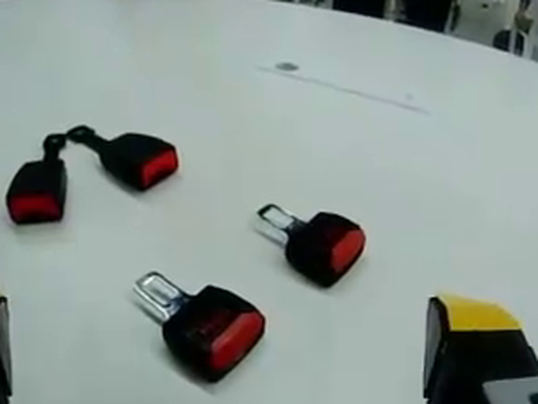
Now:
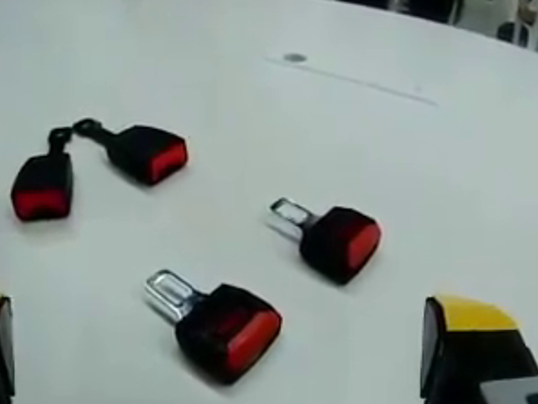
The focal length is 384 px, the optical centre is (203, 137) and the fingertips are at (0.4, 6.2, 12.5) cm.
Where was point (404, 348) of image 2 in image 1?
[388, 350]
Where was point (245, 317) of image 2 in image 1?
[229, 318]
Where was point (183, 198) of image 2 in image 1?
[174, 203]
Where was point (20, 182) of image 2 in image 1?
[15, 186]
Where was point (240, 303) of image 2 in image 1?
[224, 304]
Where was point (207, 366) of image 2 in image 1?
[193, 365]
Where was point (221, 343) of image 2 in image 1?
[206, 342]
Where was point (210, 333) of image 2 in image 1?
[194, 332]
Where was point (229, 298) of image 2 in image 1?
[214, 299]
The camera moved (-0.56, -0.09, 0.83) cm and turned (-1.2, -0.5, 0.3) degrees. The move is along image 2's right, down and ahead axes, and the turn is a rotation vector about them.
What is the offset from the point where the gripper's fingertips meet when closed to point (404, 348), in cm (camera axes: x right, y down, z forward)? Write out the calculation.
Same point in image 1: (388, 350)
Lens distortion: too large to triangulate
Estimated depth ≈ 18.9 cm
Right of the camera ≈ 12.6 cm
Down from the camera ≈ 13.2 cm
From the fingertips = (right, down, depth) - fingertips = (12.6, 13.2, 18.9) - (0.4, 6.2, 12.5) = (12.2, 7.0, 6.4) cm
Is that point where the fingertips would close? no
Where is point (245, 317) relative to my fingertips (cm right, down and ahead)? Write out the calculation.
Same point in image 1: (229, 318)
Lens distortion: too large to triangulate
Estimated depth ≈ 19.6 cm
Right of the camera ≈ 2.3 cm
Down from the camera ≈ 10.0 cm
From the fingertips = (right, down, depth) - fingertips = (2.3, 10.0, 19.6) - (0.4, 6.2, 12.5) = (1.9, 3.8, 7.1) cm
Is that point where the fingertips would close? no
